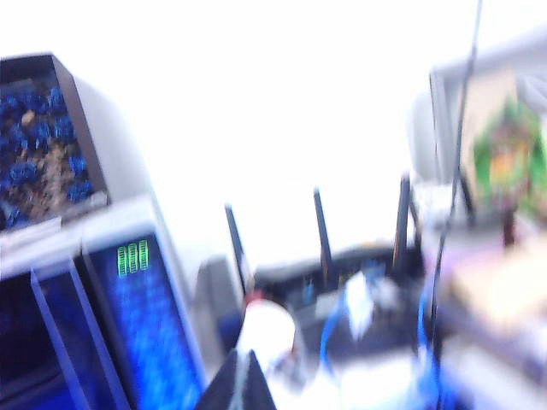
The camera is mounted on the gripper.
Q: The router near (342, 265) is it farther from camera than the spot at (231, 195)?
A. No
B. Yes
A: A.
